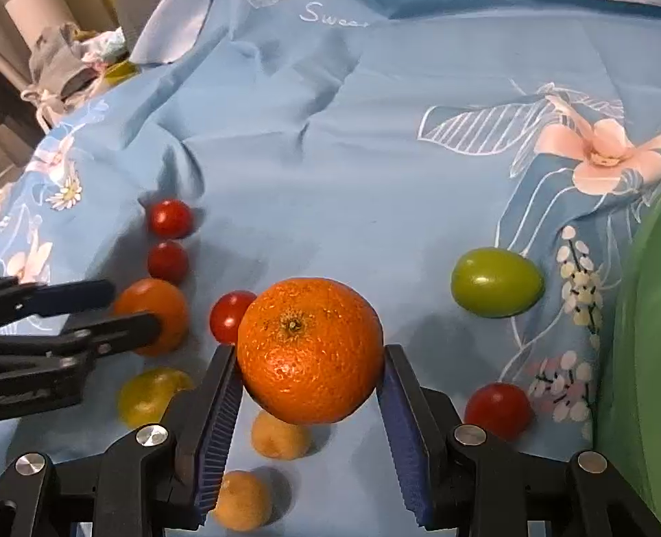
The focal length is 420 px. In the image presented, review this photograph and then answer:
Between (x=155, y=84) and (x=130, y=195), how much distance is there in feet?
0.760

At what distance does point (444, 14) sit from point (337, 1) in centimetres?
13.8

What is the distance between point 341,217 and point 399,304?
7.5 centimetres

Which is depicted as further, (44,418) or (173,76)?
(173,76)

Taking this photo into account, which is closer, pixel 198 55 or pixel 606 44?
pixel 606 44

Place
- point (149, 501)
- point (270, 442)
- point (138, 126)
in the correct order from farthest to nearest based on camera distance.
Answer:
point (138, 126)
point (270, 442)
point (149, 501)

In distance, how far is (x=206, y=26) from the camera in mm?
522

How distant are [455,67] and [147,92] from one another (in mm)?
355

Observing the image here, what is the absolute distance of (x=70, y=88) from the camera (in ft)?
1.945

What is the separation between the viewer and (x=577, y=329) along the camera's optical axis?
0.148m

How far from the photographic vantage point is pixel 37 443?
0.644 ft

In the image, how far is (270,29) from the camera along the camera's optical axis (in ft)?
1.517

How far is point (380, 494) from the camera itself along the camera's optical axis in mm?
160

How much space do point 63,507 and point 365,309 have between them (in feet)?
0.287

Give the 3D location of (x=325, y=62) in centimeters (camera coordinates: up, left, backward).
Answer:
(19.5, 0.3, -36.6)

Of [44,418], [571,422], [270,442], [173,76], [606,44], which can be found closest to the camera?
[571,422]

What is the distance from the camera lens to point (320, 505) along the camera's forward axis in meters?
0.163

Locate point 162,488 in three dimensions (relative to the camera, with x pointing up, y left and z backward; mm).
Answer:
(-42, 31, -68)

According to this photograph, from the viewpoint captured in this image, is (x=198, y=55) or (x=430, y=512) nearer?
(x=430, y=512)

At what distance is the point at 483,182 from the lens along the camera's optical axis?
0.245 m

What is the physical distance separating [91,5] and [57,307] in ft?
4.014

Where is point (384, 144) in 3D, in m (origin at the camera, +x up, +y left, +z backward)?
(0.082, -0.036, -0.271)

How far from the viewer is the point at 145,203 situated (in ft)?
0.941
